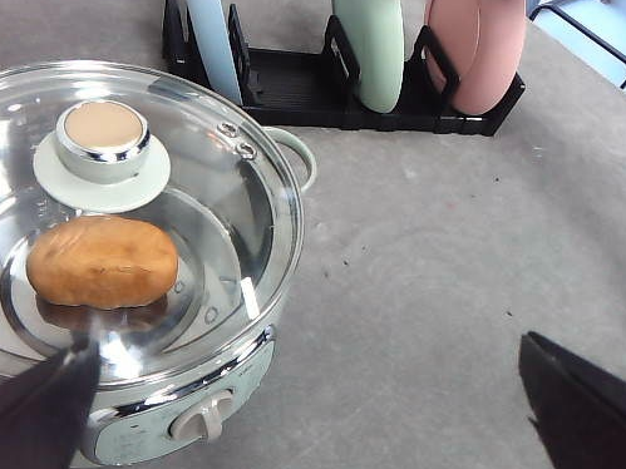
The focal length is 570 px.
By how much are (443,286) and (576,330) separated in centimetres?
14.0

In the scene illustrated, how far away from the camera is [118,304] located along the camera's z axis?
38.2 centimetres

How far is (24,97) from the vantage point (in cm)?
37.9

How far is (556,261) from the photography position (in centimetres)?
61.8

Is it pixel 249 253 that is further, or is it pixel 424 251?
pixel 424 251

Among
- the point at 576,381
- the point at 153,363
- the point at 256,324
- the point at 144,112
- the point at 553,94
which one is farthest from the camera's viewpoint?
the point at 553,94

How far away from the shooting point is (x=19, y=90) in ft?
1.237

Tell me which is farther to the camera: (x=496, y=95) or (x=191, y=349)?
(x=496, y=95)

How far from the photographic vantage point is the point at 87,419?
0.111m

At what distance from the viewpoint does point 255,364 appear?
346 millimetres

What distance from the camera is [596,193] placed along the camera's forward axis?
714mm

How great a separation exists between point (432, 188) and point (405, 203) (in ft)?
0.153

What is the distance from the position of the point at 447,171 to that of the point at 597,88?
1.283 ft

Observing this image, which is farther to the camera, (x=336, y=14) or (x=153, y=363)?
(x=336, y=14)

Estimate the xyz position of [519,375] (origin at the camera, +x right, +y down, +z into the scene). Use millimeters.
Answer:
(42, 28, 116)

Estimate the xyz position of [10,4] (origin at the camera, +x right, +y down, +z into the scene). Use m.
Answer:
(-0.342, -0.261, 0.641)

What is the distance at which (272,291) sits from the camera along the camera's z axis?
13.46 inches

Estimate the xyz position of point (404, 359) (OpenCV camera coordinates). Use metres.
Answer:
(0.079, 0.107, 0.492)

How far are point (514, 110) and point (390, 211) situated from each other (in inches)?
12.12

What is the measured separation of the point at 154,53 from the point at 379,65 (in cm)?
26.4

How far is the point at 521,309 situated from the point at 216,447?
32.1cm

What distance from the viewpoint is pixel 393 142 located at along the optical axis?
67.3 cm

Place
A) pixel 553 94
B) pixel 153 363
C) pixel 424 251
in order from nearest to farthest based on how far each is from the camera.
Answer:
pixel 153 363, pixel 424 251, pixel 553 94
